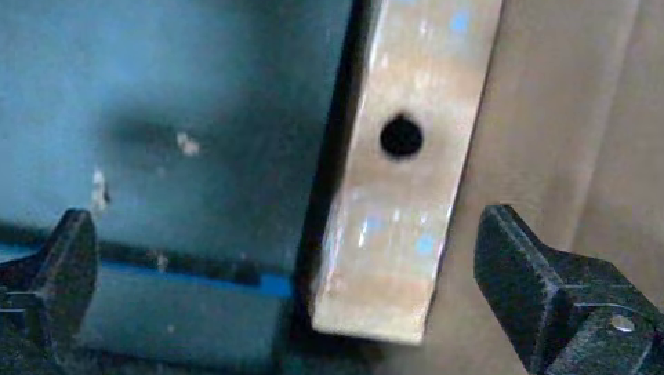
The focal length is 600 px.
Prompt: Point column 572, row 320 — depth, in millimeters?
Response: Approximately 118 millimeters.

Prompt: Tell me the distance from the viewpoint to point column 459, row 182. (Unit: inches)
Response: 10.0 inches or so.

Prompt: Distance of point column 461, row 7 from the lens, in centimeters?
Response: 24.0 centimeters from the camera.

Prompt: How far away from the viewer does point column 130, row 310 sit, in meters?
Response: Around 0.236 meters.

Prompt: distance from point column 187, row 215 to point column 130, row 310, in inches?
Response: Roughly 1.8 inches in a straight line.

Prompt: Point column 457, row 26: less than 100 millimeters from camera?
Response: No.

